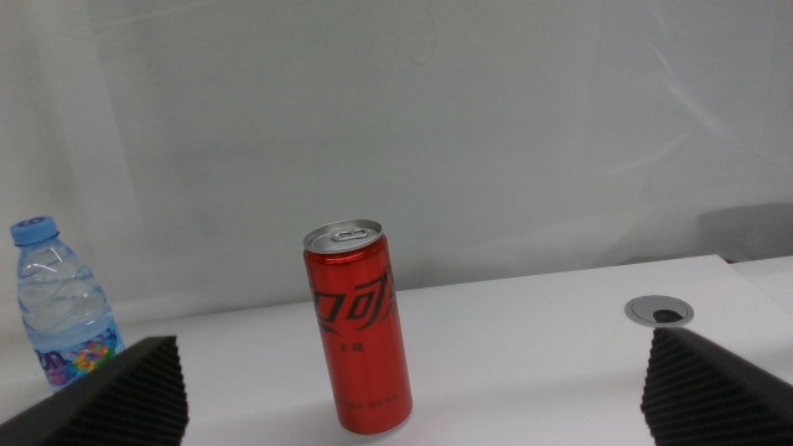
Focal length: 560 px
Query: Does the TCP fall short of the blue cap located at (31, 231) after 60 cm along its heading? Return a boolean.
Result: False
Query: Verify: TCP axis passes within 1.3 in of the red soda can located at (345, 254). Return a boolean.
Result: False
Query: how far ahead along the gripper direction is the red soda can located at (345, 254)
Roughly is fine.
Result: Close to 0.22 m.
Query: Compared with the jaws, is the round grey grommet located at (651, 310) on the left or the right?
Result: Pretty sure it's right.
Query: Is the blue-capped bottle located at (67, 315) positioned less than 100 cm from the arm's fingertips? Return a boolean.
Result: True
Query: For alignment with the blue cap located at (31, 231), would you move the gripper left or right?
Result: Left for the blue cap located at (31, 231).
